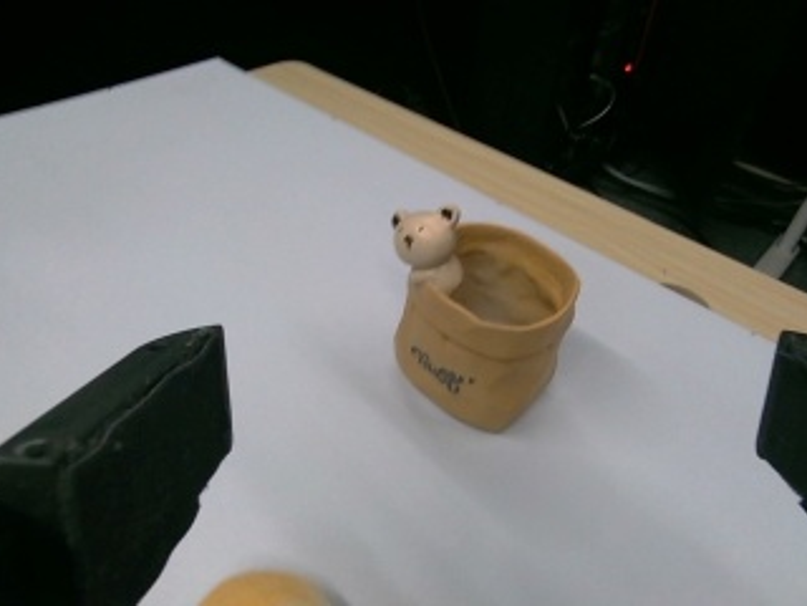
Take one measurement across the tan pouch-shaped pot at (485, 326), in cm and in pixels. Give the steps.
True size ≈ 9.4 cm
Edges: (432, 400), (499, 225)
Size in the image = √((499 − 432)² + (400 − 225)²) = 187 px
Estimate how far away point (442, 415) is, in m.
0.28
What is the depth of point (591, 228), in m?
0.45
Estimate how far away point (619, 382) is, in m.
0.30
